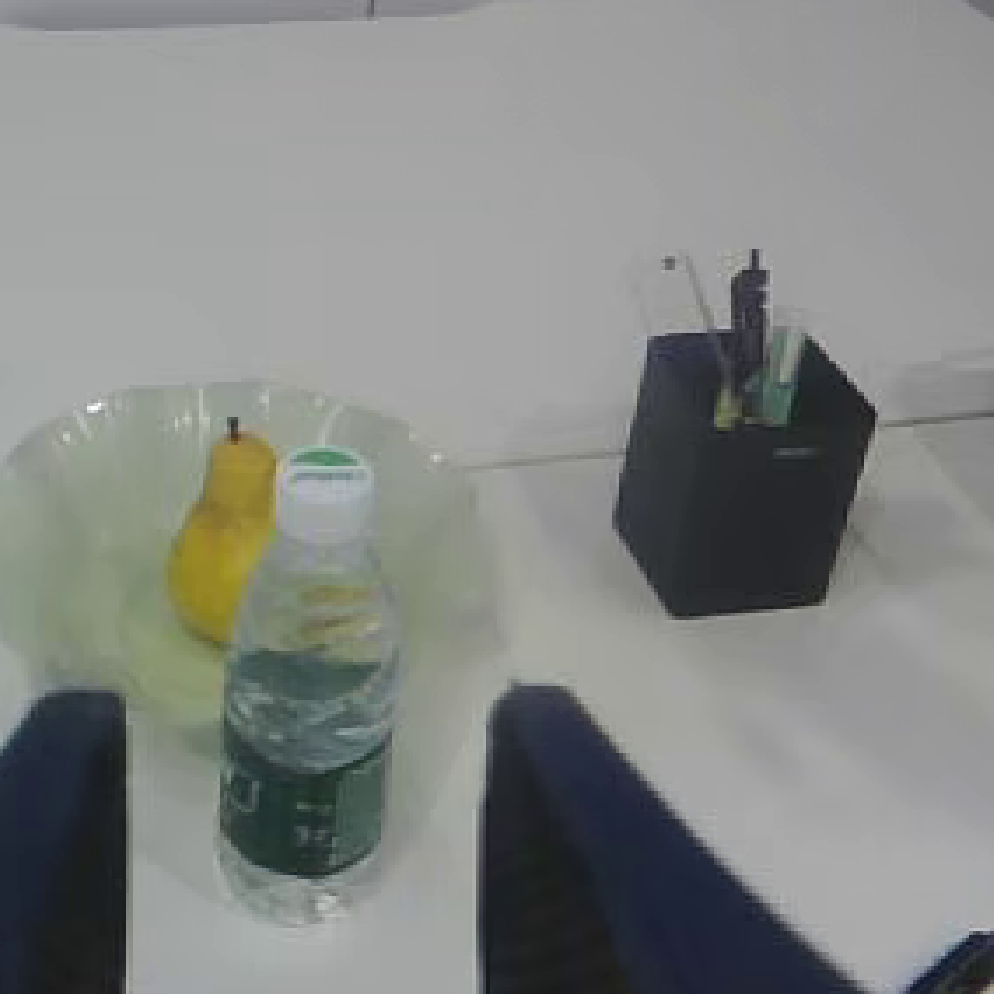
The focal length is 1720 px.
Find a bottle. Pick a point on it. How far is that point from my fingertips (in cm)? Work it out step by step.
Where the fingertips would meet: pixel (304, 811), depth: about 12.0 cm
Bottle: pixel (313, 670), depth: about 55.3 cm
Ahead = object depth - fingertip depth = 55.3 - 12.0 = 43.3 cm
Right of the fingertips: about 1.1 cm
Down from the fingertips: about 6.9 cm
Straight-line distance = sqrt(ahead^2 + right^2 + down^2) = sqrt(43.3^2 + 1.1^2 + 6.9^2) = 43.9 cm
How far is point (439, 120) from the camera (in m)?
1.187
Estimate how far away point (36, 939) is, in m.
0.085
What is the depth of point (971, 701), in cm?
72.1
